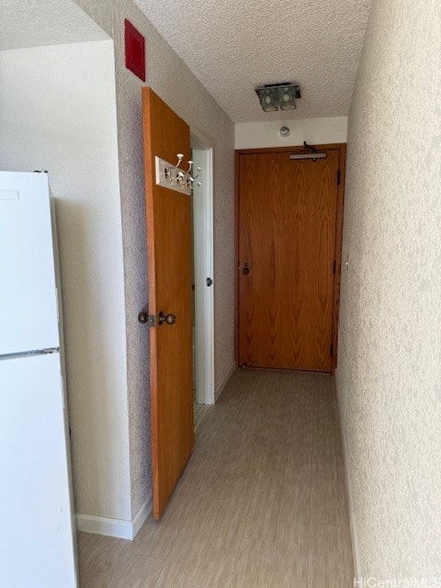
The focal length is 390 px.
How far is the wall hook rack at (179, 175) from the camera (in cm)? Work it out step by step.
Edge pixels: (154, 175), (201, 175)
Real span ≈ 23.2 cm
Span in the image = 201 - 154 = 47 px
Depth = focal length · real span / span in the image = 390 · 23.2 / 47 = 192.5 cm
